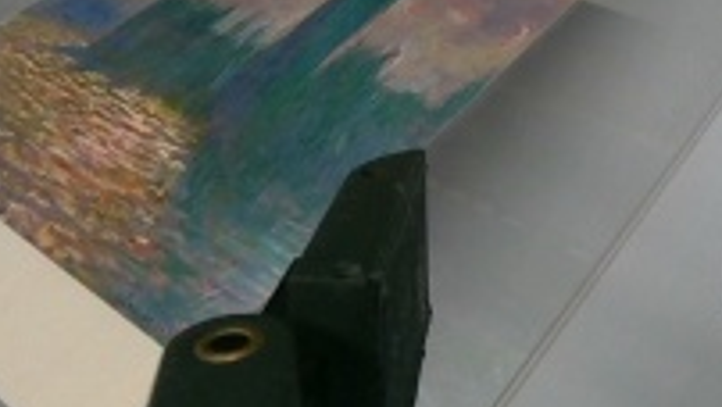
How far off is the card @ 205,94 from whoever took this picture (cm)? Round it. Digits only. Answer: 19
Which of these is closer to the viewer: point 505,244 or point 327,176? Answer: point 327,176
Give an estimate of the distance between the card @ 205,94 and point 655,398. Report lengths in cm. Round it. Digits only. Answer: 12
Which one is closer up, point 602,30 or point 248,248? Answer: point 248,248
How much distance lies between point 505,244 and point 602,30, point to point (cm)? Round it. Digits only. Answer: 8
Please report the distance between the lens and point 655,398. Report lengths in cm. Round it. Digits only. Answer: 16
